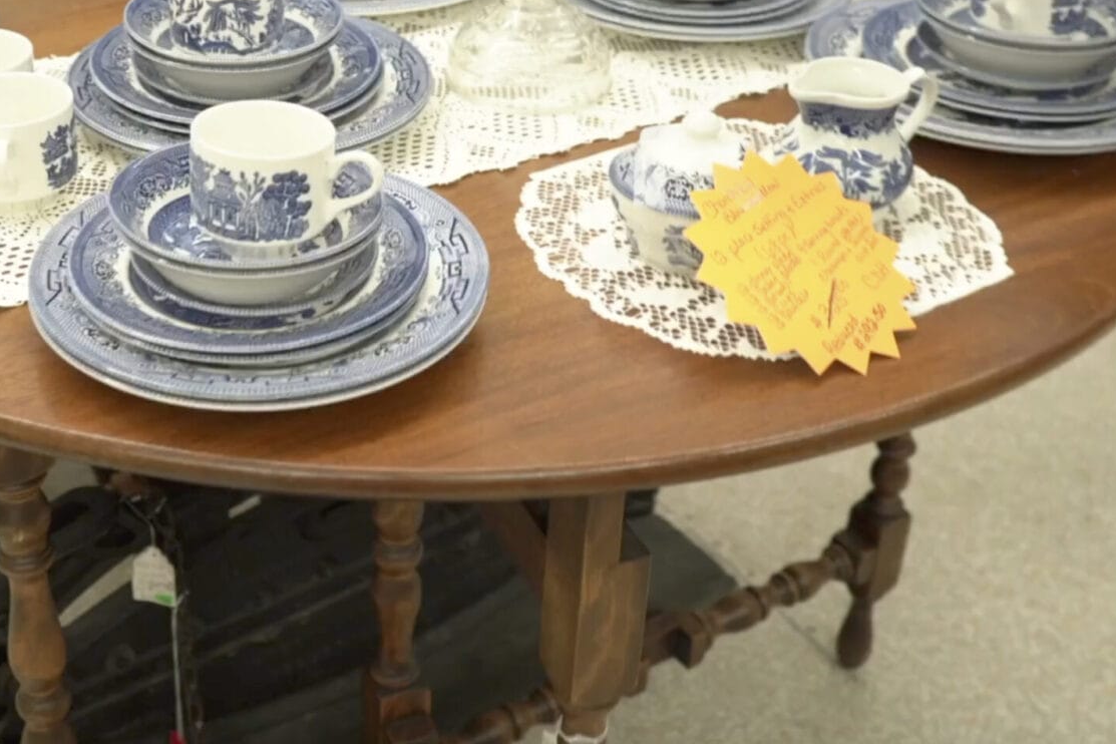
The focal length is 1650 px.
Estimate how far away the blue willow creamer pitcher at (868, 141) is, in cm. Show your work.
Edges: (787, 83), (921, 125)
Real size ≈ 9.2 cm
Size in pixels = √((921 − 787)² + (125 − 83)²) = 140 px
Depth = focal length × real size / size in pixels = 1650 × 9.2 / 140 = 108.4 cm
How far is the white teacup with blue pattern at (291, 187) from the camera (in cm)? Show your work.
Edges: (189, 179), (385, 179)
Real size ≈ 11.5 cm
Size in pixels = 385 − 189 = 196 px
Depth = focal length × real size / size in pixels = 1650 × 11.5 / 196 = 96.8 cm
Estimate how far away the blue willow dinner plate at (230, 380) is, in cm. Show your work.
Edges: (31, 314), (487, 288)
Real size ≈ 26.5 cm
Size in pixels = √((487 − 31)² + (314 − 288)²) = 457 px
Depth = focal length × real size / size in pixels = 1650 × 26.5 / 457 = 95.7 cm
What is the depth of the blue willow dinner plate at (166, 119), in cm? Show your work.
Edges: (73, 93), (433, 82)
Real size ≈ 26.8 cm
Size in pixels = √((433 − 73)² + (93 − 82)²) = 360 px
Depth = focal length × real size / size in pixels = 1650 × 26.8 / 360 = 122.8 cm
